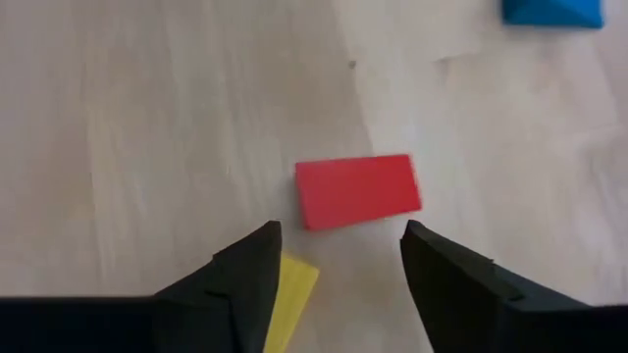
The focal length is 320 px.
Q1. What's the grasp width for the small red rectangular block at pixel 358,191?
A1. My estimate is 3.0 cm.

